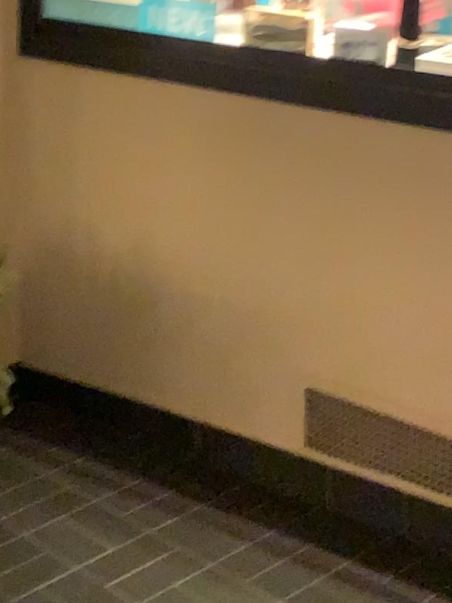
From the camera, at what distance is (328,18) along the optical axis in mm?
3056

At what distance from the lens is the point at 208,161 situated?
2794mm

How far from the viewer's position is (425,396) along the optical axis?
256 centimetres

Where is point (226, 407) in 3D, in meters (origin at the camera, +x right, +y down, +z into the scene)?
(0.00, 0.25, 2.96)

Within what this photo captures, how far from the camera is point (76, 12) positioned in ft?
10.5

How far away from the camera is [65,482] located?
300cm

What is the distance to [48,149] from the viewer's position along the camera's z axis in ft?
10.3

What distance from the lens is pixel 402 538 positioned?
2.63m

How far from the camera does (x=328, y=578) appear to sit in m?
2.56

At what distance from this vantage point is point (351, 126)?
2.52 metres
